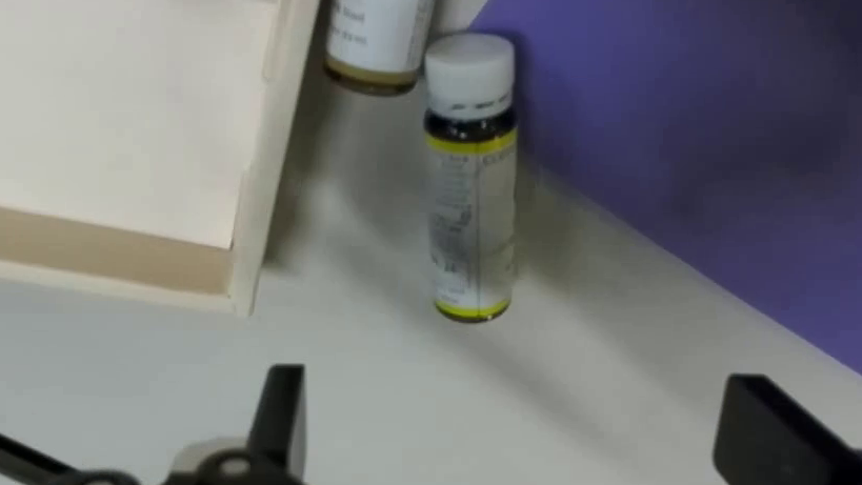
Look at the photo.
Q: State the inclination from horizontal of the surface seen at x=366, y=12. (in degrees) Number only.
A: 10
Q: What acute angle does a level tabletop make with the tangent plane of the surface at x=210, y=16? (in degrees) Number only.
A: 1
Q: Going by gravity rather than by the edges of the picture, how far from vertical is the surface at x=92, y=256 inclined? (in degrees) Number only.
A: 3
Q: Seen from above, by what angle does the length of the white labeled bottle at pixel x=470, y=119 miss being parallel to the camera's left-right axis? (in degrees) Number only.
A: 88
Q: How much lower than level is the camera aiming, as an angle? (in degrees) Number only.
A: 57
